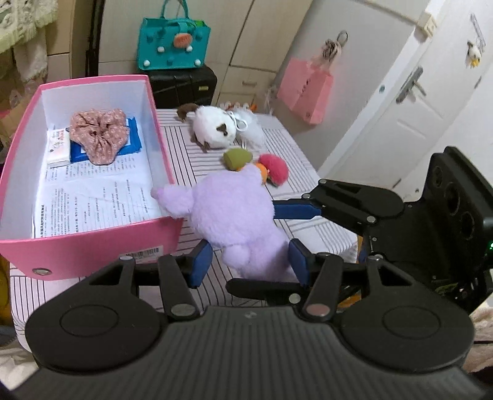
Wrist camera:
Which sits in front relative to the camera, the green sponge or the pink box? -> the pink box
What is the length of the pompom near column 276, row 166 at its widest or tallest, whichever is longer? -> 6.2 cm
